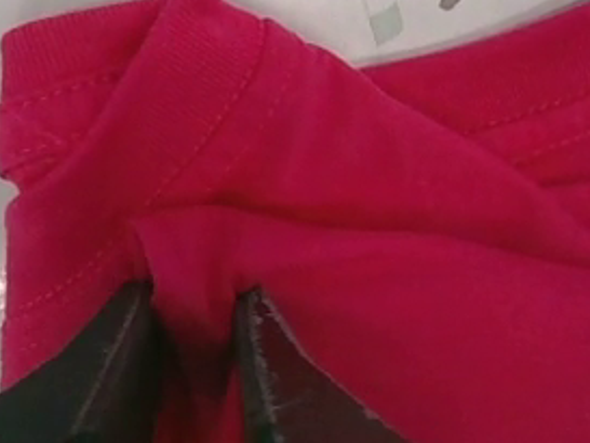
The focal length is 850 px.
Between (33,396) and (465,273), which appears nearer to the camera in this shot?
(33,396)

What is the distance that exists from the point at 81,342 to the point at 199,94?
50mm

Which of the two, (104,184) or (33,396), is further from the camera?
(104,184)

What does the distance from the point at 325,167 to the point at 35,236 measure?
0.052m

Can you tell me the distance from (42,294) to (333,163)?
57 millimetres

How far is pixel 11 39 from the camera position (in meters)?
0.143

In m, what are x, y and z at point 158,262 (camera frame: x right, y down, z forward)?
(-0.024, 0.007, 0.145)

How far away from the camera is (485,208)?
0.161 meters

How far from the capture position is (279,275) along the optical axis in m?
0.152

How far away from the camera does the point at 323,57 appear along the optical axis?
0.149 meters

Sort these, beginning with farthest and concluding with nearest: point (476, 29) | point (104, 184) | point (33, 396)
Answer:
point (476, 29) > point (104, 184) > point (33, 396)

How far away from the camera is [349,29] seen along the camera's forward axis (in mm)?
161

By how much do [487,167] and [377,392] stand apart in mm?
47

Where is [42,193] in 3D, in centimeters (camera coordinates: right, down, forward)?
(-4.4, -0.5, 14.3)

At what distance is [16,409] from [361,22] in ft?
0.336

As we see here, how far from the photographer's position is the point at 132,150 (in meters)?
0.142

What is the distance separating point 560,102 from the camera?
0.539 feet

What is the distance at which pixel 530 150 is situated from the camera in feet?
0.544

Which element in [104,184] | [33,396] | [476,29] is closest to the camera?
[33,396]

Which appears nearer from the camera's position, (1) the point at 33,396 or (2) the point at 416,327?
(1) the point at 33,396

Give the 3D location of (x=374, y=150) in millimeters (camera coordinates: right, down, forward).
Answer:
(14, -13, 152)

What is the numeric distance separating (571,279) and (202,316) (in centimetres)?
7.0

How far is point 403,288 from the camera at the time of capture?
15.6 centimetres
